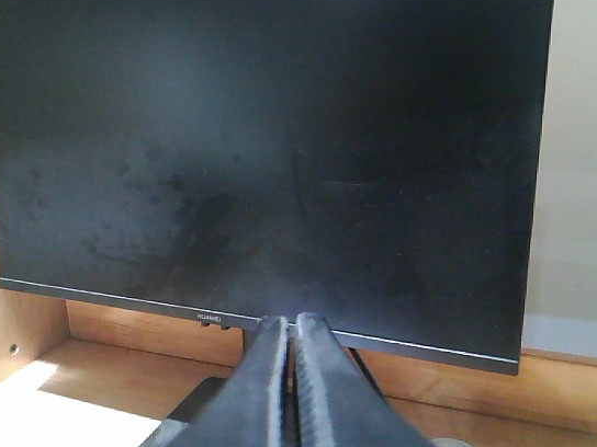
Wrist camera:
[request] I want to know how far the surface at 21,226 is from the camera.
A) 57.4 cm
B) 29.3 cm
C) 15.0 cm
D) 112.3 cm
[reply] A
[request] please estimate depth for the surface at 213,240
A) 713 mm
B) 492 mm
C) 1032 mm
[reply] B
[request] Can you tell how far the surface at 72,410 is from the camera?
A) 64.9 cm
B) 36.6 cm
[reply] A
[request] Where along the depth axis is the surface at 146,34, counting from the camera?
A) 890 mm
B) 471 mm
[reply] B
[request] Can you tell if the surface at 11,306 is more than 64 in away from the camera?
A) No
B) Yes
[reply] A
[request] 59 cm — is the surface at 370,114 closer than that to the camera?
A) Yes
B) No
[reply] A
